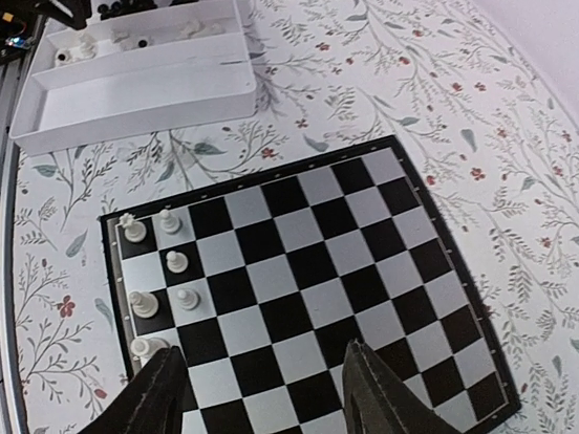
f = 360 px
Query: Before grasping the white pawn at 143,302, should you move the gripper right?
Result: no
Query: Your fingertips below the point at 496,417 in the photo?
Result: no
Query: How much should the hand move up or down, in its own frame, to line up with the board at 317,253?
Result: down: 7.9 centimetres
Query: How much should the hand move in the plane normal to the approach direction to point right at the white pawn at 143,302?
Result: left: 8.0 centimetres, down: 8.7 centimetres
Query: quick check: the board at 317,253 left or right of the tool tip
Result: right
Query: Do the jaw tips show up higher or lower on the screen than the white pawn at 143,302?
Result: lower
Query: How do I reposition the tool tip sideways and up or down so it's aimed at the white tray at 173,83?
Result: left: 9.4 centimetres, up: 2.2 centimetres
